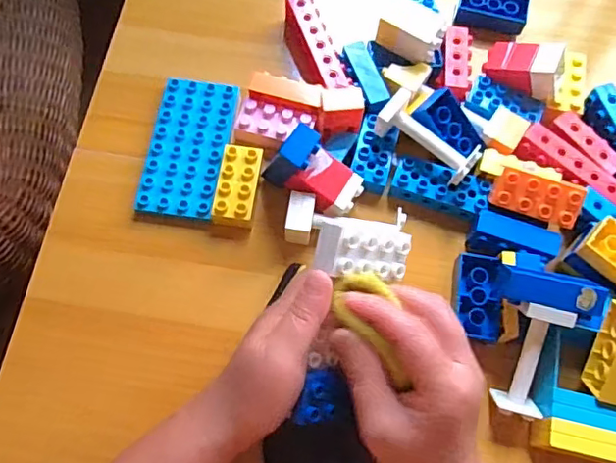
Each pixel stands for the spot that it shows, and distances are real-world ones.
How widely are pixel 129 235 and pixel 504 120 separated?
0.323 meters

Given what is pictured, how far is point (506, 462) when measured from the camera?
404 mm

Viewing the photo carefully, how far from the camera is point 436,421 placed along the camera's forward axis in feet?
1.035

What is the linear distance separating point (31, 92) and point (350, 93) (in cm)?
50.6

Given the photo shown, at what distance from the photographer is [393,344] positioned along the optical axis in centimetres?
32.8

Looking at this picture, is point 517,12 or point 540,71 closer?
point 540,71

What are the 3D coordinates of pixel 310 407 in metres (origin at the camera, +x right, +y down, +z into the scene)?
(0.002, 0.110, 0.349)

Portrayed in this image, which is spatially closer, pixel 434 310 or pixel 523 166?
pixel 434 310

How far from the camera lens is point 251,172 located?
45.3 centimetres

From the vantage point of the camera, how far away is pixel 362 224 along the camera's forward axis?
0.435m

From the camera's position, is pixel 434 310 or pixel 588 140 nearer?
pixel 434 310

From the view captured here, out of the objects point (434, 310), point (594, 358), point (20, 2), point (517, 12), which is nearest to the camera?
point (434, 310)

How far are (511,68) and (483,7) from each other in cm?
8.2

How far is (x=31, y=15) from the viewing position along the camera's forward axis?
787 mm

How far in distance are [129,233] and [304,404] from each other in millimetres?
206

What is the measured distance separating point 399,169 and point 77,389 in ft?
0.986

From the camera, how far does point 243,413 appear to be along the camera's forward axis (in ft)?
1.092

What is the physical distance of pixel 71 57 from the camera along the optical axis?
0.805 metres

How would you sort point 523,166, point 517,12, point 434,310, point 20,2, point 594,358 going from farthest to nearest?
1. point 20,2
2. point 517,12
3. point 523,166
4. point 594,358
5. point 434,310

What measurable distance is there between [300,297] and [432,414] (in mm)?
101

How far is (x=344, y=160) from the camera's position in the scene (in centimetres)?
45.4

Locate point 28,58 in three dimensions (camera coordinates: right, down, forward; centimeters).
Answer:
(-37.5, -23.3, 75.4)

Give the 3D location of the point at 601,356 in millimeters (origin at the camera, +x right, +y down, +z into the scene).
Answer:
(207, 88, 394)
